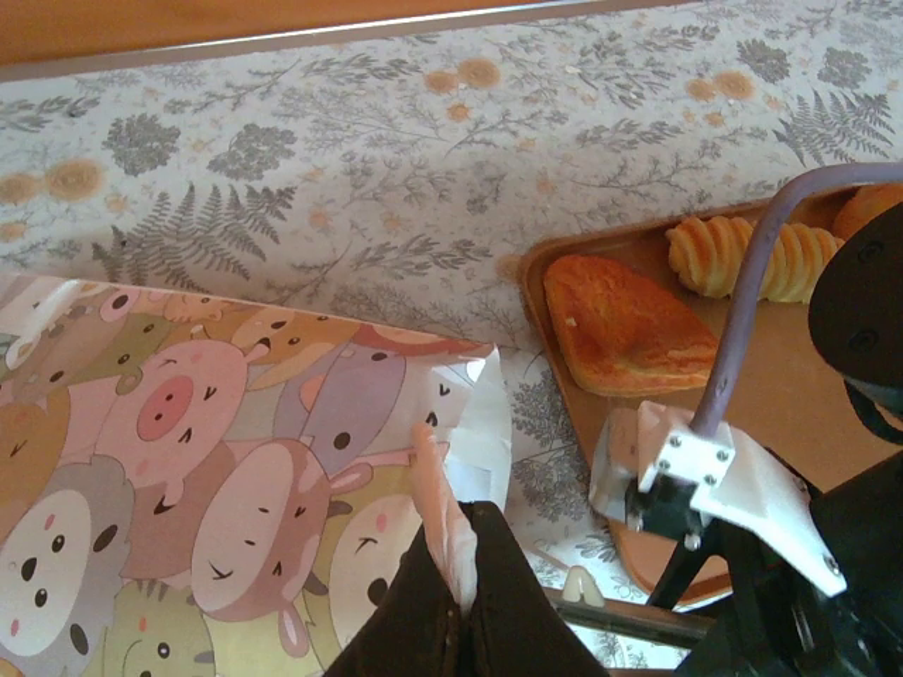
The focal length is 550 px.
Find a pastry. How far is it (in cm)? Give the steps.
Location: (631, 342)
Endpoints: (553, 325), (704, 325)
Apparent size = 704 - 553 = 151 px
Actual size ≈ 10.6 cm
Depth = focal length · actual size / apparent size = 550 · 10.6 / 151 = 38.6 cm
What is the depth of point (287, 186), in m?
0.45
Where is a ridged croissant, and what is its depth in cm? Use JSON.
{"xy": [707, 250], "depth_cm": 41.4}
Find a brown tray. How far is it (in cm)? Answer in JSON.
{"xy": [788, 401], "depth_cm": 41.5}
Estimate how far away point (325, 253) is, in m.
0.43
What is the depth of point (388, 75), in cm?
50.4
